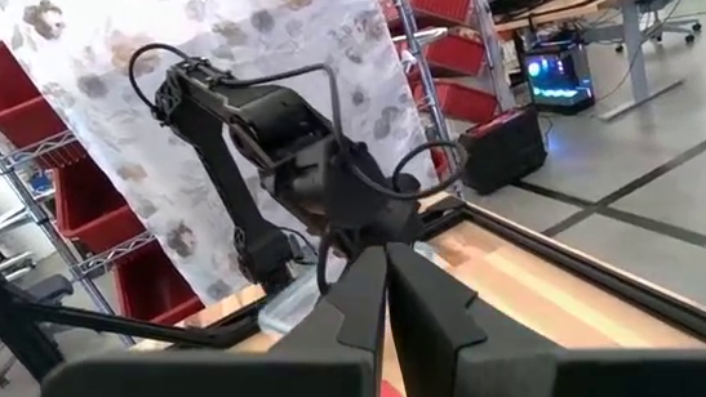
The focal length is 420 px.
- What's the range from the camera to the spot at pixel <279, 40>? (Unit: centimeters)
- I'd estimate 117.2 centimeters.
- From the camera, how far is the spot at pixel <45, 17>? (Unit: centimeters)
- Estimated at 97.0 centimeters.
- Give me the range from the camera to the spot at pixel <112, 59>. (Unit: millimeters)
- Close to 1036 millimeters.
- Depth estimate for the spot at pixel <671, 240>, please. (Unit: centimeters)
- 175.4 centimeters.
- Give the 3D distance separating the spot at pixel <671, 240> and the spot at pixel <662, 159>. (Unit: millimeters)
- 790 millimeters
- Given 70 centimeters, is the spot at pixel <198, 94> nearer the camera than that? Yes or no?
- yes
